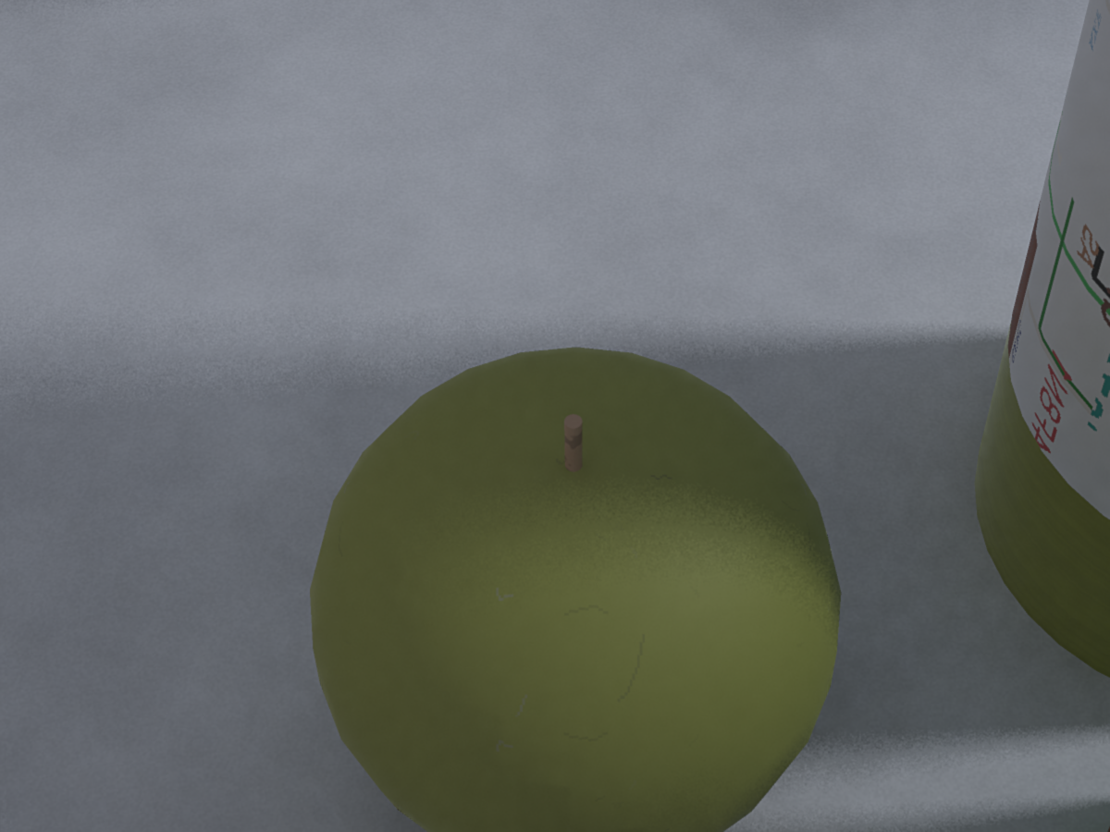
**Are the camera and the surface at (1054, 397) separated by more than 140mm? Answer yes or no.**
yes

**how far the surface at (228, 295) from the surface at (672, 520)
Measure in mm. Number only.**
156

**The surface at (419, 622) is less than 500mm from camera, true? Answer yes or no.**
yes

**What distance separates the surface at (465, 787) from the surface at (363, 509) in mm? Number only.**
44

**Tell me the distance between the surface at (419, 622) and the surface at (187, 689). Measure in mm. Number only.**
86

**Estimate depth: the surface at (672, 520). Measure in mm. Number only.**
296

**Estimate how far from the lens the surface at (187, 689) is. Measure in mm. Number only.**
366

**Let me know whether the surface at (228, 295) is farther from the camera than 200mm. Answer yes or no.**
yes

